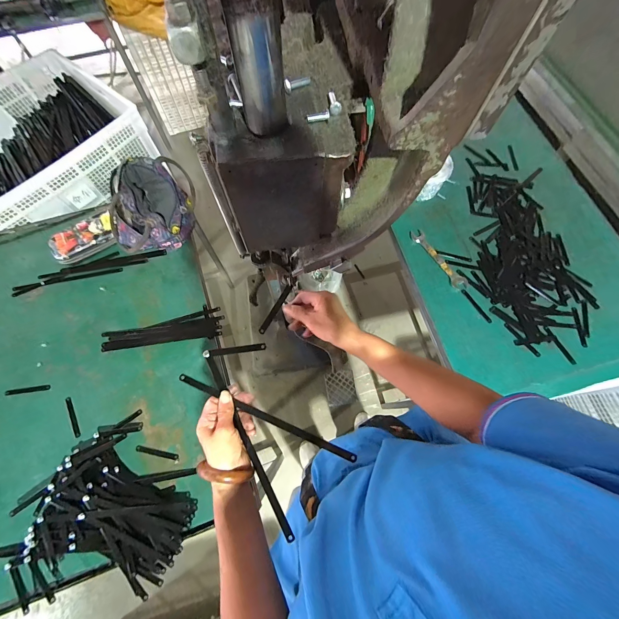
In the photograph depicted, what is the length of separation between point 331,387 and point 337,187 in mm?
1197

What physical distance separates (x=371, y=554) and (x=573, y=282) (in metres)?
0.87

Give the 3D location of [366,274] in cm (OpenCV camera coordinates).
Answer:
(33.7, -20.7, 167.2)

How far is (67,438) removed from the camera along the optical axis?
2.235 feet

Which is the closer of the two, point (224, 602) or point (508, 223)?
point (224, 602)

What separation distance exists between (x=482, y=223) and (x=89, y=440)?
1183 mm

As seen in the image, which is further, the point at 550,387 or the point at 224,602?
the point at 550,387

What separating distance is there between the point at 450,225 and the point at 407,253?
0.16 metres

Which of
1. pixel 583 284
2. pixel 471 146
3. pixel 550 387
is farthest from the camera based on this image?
pixel 471 146

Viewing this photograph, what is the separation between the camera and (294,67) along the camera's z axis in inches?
9.41

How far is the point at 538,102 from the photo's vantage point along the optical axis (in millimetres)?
1078

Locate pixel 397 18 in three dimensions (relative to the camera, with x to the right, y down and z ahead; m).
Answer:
(0.054, -0.177, 0.173)

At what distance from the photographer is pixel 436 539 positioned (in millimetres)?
231

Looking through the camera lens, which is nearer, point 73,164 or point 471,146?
point 471,146

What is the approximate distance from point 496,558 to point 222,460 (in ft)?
1.04

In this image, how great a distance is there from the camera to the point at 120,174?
766mm

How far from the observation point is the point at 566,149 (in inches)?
39.82

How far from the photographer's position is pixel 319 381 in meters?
1.48

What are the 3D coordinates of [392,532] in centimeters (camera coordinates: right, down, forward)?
(7.6, 20.5, 26.1)

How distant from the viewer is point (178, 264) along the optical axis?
850 millimetres

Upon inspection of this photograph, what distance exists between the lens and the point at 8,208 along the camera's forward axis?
3.857ft

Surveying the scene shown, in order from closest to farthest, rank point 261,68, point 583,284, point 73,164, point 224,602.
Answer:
point 261,68
point 224,602
point 583,284
point 73,164

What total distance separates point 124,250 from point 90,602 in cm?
156.6
